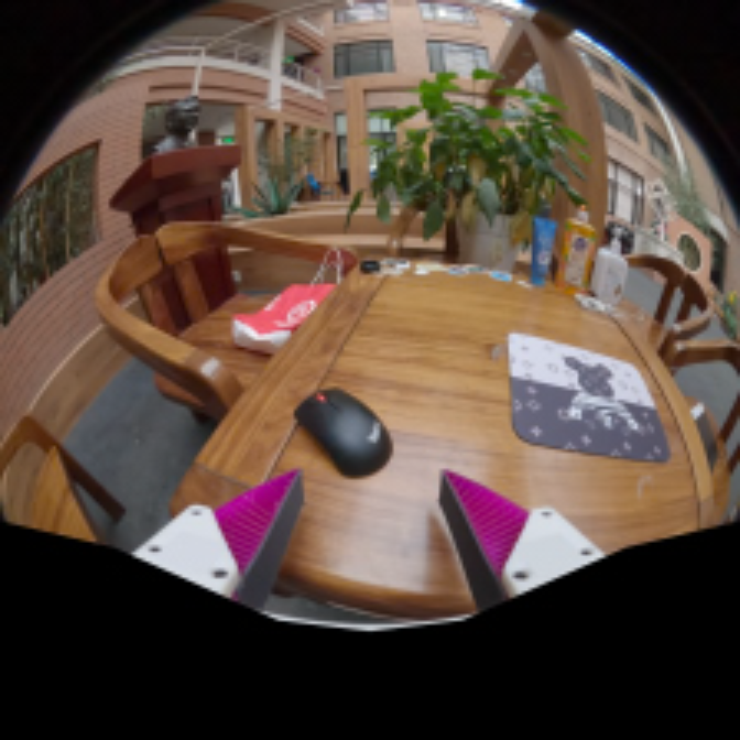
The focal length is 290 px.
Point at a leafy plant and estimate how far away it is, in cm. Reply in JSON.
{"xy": [457, 163], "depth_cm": 81.1}
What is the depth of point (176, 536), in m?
0.073
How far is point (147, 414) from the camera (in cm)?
103.7
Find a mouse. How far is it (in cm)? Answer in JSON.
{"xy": [355, 441], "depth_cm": 22.9}
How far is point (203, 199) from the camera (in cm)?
115.0
